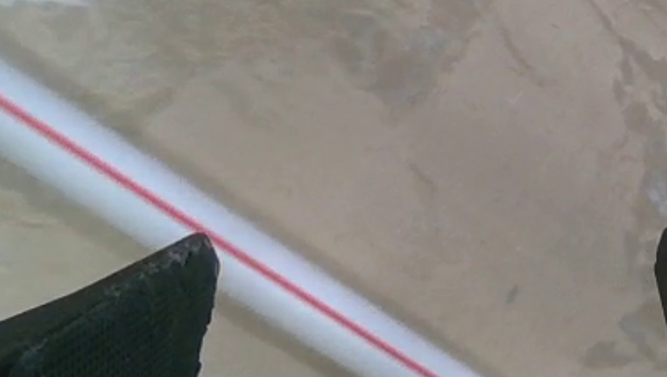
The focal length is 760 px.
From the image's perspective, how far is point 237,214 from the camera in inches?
11.74

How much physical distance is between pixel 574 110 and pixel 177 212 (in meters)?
0.203

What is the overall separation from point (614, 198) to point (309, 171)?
0.542 feet

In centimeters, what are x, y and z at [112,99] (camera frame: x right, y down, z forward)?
(-7.5, -3.2, 28.2)

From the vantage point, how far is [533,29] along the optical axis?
1.175 ft

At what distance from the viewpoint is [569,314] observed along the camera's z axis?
358mm

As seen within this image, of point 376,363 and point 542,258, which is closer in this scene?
point 376,363

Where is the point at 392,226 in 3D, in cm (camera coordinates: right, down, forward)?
(2.6, 1.6, 32.3)

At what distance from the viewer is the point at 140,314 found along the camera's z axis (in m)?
0.121

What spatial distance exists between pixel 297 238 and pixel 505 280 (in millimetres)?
101

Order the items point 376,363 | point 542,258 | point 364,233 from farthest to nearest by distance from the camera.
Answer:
point 542,258, point 364,233, point 376,363

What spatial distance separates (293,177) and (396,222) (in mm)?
49

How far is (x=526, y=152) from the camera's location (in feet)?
1.159

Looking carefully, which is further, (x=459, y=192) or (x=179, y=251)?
(x=459, y=192)

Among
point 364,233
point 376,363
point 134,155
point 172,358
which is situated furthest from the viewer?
point 364,233

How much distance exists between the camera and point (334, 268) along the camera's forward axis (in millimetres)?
312

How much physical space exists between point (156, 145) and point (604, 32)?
0.230 meters

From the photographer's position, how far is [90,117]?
0.259m

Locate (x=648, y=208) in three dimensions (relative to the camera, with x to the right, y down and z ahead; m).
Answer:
(0.166, 0.012, 0.383)

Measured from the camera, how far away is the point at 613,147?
0.375 meters

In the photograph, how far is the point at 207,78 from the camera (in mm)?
295

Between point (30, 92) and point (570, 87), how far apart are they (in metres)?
0.239

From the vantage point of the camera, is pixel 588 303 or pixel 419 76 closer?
pixel 419 76
